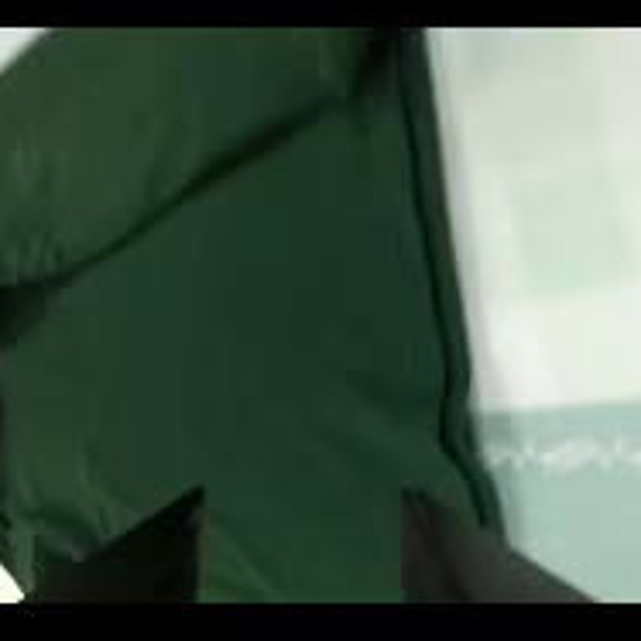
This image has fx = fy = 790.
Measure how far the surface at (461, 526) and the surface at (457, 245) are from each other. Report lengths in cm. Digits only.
15.1
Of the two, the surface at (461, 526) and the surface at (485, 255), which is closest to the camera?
surface at (461, 526)
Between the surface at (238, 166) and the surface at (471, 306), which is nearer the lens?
surface at (471, 306)
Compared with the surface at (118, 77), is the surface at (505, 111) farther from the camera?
No
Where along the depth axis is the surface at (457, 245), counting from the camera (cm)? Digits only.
29.7
